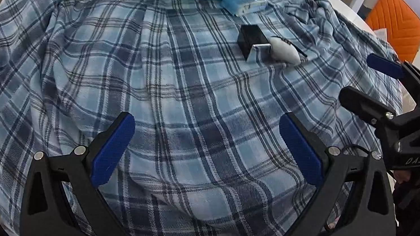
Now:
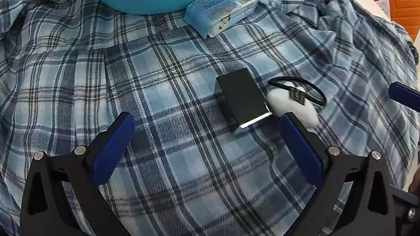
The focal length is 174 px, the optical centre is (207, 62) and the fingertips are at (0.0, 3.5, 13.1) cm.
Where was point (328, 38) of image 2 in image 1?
[313, 28]
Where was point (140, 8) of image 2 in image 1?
out of view
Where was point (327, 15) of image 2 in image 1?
[315, 17]
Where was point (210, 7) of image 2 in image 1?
out of view
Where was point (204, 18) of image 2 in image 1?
[234, 3]
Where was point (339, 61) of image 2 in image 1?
[320, 45]
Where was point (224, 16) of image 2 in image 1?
[246, 4]
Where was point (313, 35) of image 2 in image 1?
[302, 26]
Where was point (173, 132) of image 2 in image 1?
[210, 54]
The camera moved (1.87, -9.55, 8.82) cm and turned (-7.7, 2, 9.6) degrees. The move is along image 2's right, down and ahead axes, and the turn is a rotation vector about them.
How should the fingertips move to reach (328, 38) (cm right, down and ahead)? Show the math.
Same point in image 1: (313, 28)
Lens distortion: too large to triangulate
Estimated depth ≈ 16.8 cm
Right of the camera ≈ 14.3 cm
Down from the camera ≈ -2.9 cm
Offset = (right, down, depth) - fingertips = (14.3, -2.9, 16.8) - (0.0, 3.5, 13.1) = (14.3, -6.4, 3.7) cm
If I closed now, would that point be between the fingertips? no
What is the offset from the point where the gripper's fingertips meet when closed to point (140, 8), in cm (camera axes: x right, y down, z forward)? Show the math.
Same point in image 1: out of view, so can't triangulate
Estimated depth ≈ 18.2 cm
Right of the camera ≈ -7.7 cm
Down from the camera ≈ -6.2 cm
Offset = (right, down, depth) - fingertips = (-7.7, -6.2, 18.2) - (0.0, 3.5, 13.1) = (-7.7, -9.7, 5.1) cm
If I closed now, would that point be between the fingertips? no
